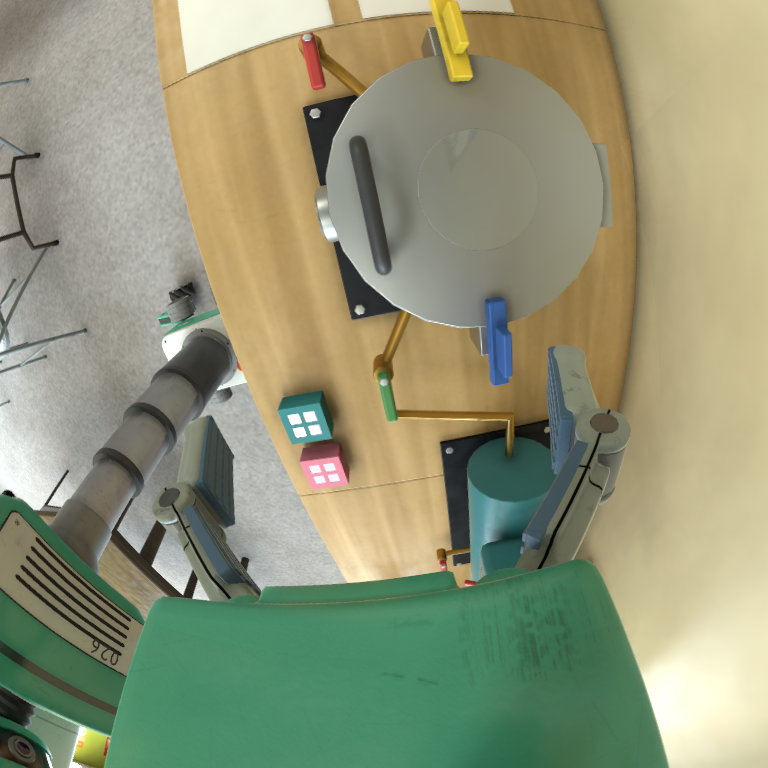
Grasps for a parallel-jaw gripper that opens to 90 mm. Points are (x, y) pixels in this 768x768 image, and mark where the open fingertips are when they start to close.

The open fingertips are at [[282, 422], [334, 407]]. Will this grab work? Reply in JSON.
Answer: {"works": true}

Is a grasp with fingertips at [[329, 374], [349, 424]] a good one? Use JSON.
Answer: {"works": false, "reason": "misses"}

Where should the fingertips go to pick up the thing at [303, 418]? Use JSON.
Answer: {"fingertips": [[276, 404], [331, 396]]}

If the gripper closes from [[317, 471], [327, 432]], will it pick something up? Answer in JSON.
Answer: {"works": false, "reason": "finger_hits_object"}

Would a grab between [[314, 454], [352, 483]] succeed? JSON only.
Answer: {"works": false, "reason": "finger_hits_object"}

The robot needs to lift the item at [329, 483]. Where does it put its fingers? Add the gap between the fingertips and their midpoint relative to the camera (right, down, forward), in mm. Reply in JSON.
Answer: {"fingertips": [[312, 443], [351, 473]], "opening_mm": 89, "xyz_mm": [-84, 124, 564]}

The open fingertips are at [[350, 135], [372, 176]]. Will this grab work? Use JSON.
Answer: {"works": false, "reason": "finger_hits_object"}

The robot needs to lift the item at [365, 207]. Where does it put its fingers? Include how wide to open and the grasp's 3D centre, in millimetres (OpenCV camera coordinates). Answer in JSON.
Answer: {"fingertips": [[347, 209], [394, 200]], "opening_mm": 34, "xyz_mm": [-9, -127, 227]}

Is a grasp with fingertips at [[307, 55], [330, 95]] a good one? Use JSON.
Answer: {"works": false, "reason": "finger_hits_object"}

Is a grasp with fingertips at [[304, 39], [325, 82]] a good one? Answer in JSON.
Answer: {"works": false, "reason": "finger_hits_object"}

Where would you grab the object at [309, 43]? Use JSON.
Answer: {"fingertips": [[299, 73], [334, 64]]}

